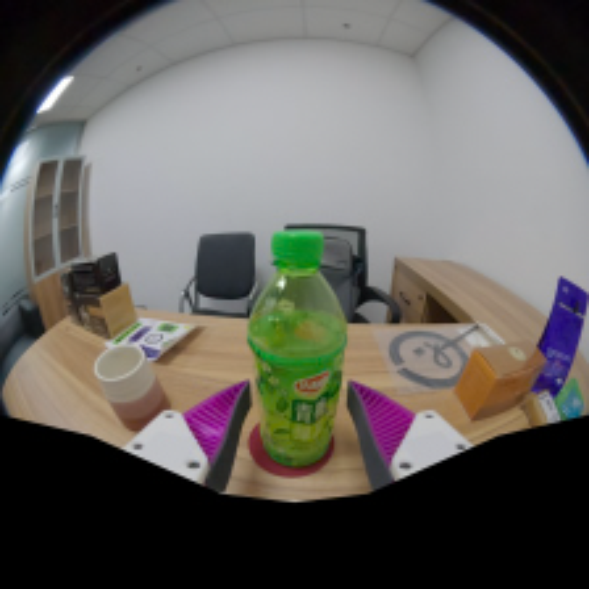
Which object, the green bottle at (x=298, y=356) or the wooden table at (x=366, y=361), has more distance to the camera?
wooden table
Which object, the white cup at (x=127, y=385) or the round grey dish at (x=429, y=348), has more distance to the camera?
round grey dish
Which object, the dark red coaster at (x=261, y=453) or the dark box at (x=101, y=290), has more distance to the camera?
dark box
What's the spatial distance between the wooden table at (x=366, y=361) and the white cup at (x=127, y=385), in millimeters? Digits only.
324
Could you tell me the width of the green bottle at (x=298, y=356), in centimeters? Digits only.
5.5
